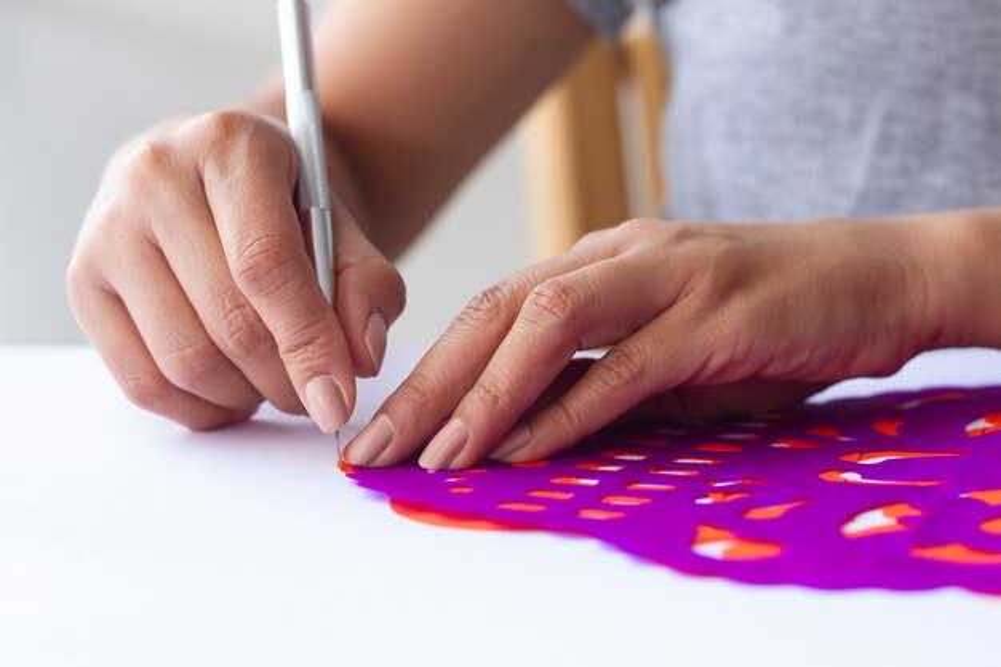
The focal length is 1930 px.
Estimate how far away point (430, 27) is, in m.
0.59
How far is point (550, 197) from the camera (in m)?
0.82
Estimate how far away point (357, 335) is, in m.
0.38
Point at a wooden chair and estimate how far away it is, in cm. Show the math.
Location: (598, 139)
Edges: (550, 255), (643, 15)
Span in pixels = √((643 - 550)² + (255 - 15)²) = 257 px
Physical span ≈ 11.0 cm
Distance = focal length · physical span / span in pixels = 1930 · 11.0 / 257 = 82.6 cm
